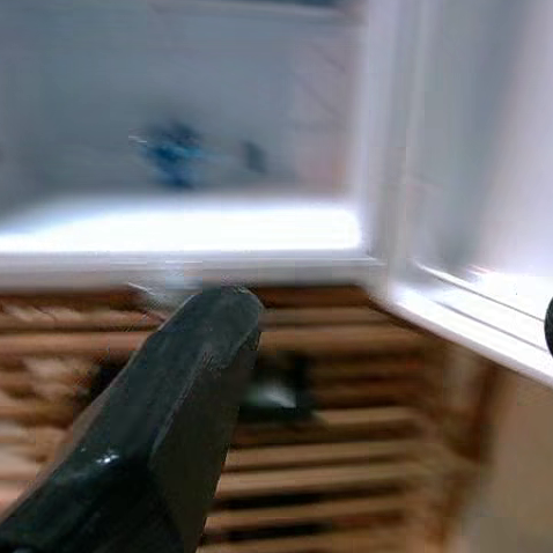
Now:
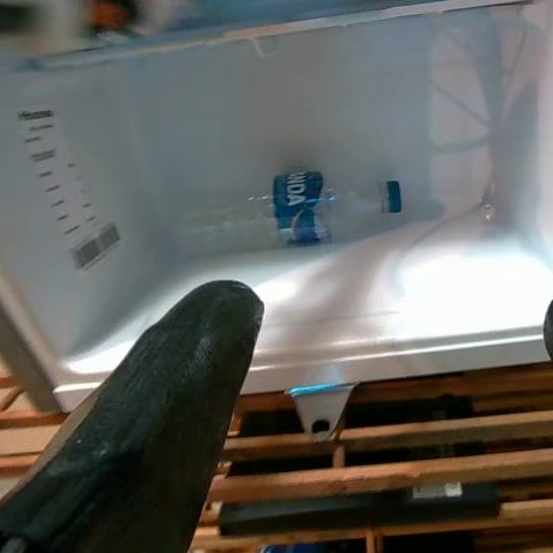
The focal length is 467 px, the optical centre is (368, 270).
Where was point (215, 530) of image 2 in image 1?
hidden
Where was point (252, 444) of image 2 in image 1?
hidden
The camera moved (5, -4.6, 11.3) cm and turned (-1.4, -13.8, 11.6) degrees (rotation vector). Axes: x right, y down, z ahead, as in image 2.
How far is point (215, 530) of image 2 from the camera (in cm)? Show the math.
In image 1: hidden, so can't triangulate
Depth by eye ≈ 42.2 cm
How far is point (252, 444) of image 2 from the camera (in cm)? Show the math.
In image 1: hidden, so can't triangulate
Depth by eye ≈ 30.0 cm
